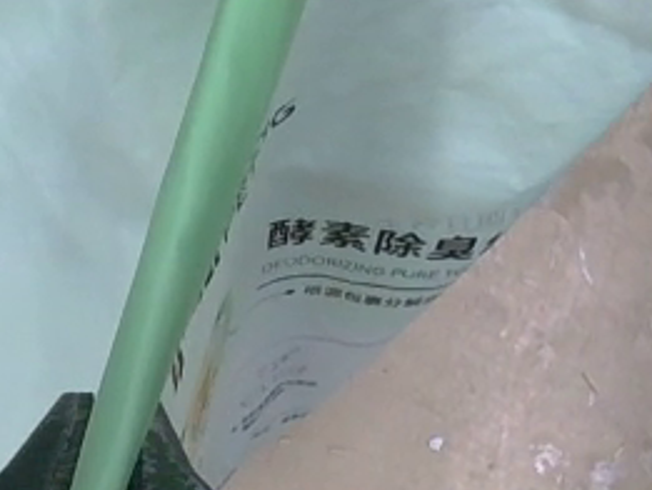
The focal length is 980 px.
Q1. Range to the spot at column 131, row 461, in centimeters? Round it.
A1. 11 cm.

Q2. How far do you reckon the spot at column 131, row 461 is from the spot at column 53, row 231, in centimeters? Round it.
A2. 6 cm.

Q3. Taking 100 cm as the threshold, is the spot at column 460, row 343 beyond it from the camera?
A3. No.

